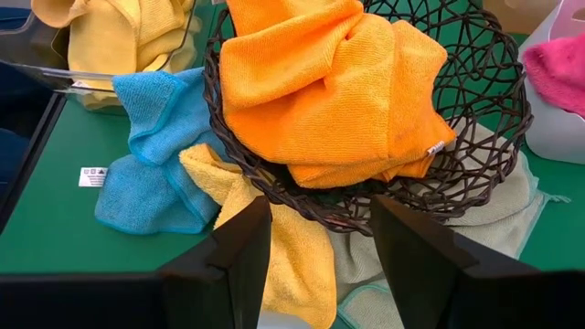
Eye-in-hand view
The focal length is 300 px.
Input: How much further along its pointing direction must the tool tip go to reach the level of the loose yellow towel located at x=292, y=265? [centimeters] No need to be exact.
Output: 14 centimeters
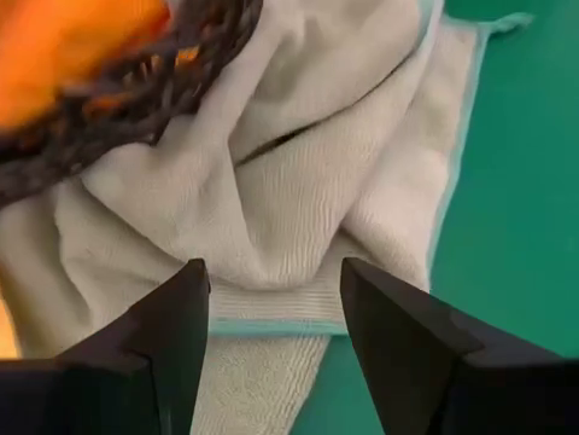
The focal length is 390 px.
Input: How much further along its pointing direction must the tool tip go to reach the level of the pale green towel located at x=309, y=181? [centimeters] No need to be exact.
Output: 7 centimeters
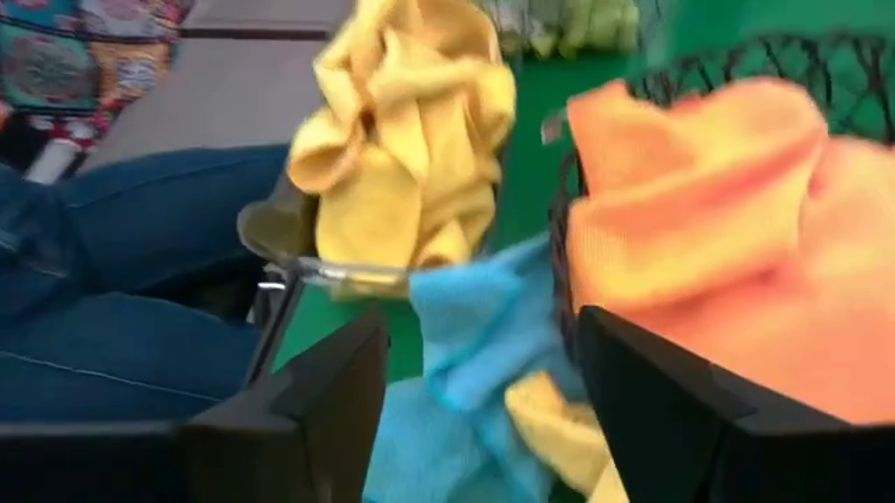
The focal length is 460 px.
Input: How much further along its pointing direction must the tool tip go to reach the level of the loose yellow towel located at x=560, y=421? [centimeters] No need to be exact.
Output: 10 centimeters
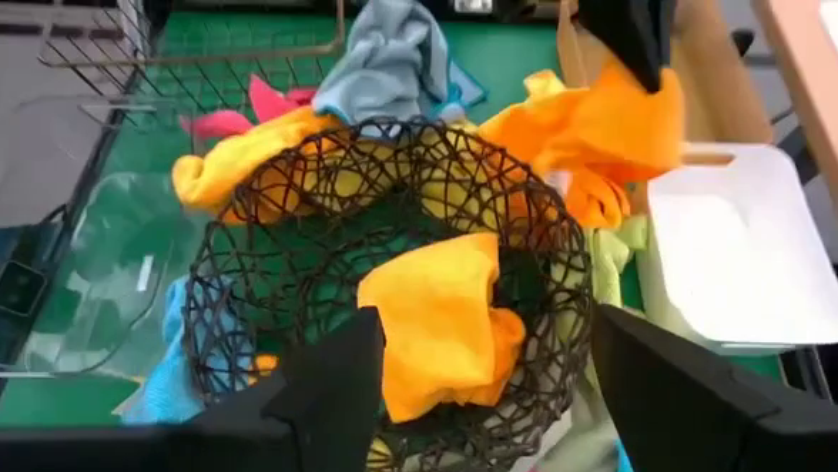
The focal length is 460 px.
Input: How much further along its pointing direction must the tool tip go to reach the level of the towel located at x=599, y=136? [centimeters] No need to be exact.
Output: 26 centimeters
